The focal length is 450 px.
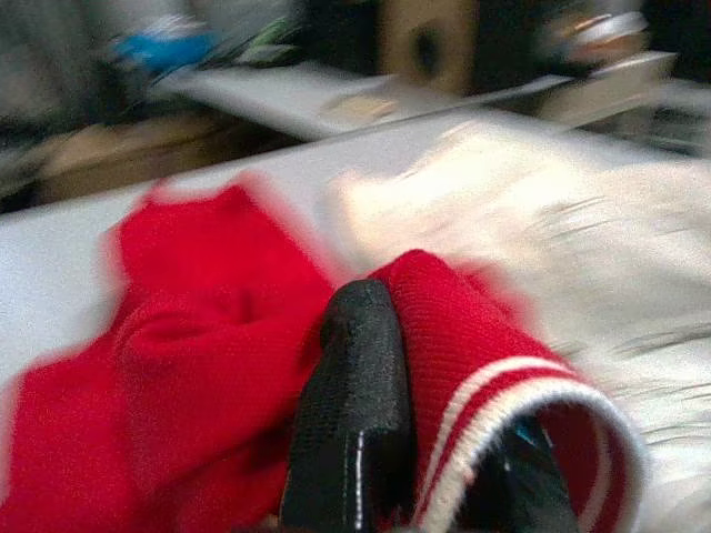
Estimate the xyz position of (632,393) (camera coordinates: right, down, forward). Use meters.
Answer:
(0.141, 0.065, 0.234)

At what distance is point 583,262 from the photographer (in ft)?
1.097

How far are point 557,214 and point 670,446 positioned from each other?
228 mm

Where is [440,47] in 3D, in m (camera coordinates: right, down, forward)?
(0.155, -0.416, 0.858)

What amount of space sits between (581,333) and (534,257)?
0.258 ft

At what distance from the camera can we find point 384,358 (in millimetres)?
63

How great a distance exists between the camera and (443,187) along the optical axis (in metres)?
0.462

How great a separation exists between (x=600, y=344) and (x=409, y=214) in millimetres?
207

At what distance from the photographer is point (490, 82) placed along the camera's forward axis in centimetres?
90.9

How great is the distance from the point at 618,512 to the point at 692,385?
24.3 cm

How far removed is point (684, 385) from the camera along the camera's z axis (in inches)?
9.94

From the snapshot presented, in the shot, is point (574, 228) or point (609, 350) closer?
point (609, 350)

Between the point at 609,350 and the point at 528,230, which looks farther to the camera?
the point at 528,230

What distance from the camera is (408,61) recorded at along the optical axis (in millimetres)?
920

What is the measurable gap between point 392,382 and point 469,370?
1.0 cm

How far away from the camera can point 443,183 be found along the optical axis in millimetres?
469

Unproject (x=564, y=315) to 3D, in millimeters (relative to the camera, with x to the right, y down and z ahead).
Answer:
(138, 33, 304)

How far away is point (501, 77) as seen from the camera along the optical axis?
3.015 feet

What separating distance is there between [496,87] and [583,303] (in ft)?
2.422

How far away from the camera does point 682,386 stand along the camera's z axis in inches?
9.91
